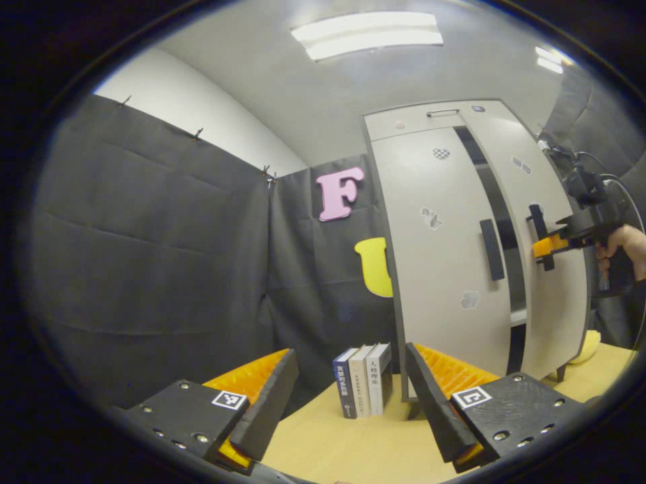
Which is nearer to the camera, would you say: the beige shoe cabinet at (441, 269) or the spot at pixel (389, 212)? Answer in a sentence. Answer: In this photo, of the beige shoe cabinet at (441, 269) and the spot at pixel (389, 212), the one closer to the camera is the beige shoe cabinet at (441, 269).
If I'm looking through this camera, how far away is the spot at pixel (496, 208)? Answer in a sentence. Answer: The spot at pixel (496, 208) has a depth from the camera of 0.392 m.
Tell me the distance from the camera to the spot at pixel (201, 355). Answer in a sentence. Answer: The picture puts the spot at pixel (201, 355) at a depth of 0.678 m.
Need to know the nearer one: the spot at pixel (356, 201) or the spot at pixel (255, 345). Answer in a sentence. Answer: Of the spot at pixel (356, 201) and the spot at pixel (255, 345), nearest the camera position is the spot at pixel (255, 345).
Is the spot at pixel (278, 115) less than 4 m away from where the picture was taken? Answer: yes
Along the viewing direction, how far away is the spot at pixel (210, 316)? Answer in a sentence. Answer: The range from the camera to the spot at pixel (210, 316) is 0.788 m.
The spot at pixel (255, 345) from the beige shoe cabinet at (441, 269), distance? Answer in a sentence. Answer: The real-world distance between the spot at pixel (255, 345) and the beige shoe cabinet at (441, 269) is approximately 0.949 m.
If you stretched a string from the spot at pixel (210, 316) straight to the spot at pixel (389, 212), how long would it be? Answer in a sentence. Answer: Measured in 3D, the distance from the spot at pixel (210, 316) to the spot at pixel (389, 212) is 0.842 m.
